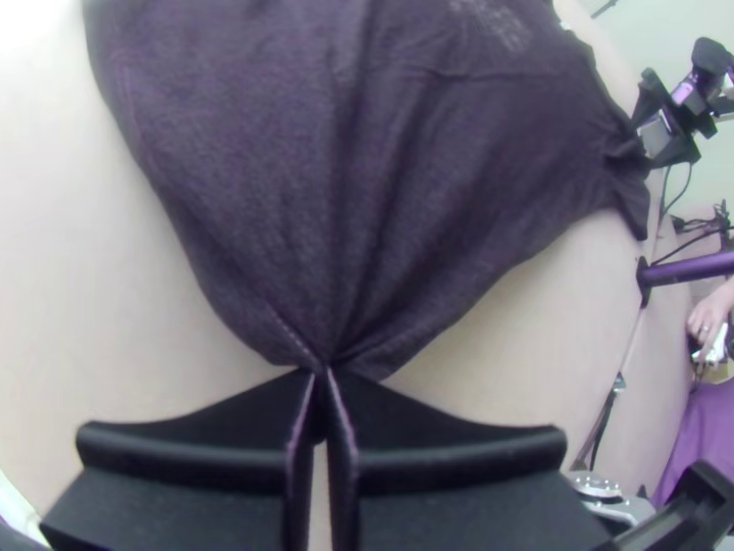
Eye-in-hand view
**So how far away from us is the point at (38, 263) in this picture, in centimetres? A rough figure will do. Format: JSON**
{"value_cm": 14}

**Out of the point at (500, 159) and the point at (580, 237), which one is the farther away? Format: JSON**
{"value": "point at (580, 237)"}

**How far away does the point at (110, 404) sit from the point where this was shot, in centimetres? A rough figure will do. Format: JSON**
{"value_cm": 15}

